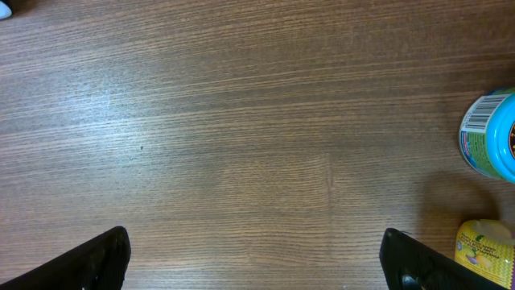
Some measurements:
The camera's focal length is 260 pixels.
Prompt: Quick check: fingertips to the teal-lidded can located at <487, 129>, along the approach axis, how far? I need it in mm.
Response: I'd say 97 mm.

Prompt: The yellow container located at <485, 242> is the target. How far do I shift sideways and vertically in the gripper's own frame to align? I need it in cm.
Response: The in-plane displacement from the gripper axis to the yellow container located at <485, 242> amounts to 15.9 cm right and 6.5 cm down.

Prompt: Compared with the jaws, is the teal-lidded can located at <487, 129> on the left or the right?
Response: The answer is right.

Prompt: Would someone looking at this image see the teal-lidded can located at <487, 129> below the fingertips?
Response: No.

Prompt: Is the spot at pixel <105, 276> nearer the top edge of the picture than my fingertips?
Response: No.

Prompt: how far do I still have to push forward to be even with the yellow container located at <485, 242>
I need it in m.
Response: 0.064 m along the approach axis.

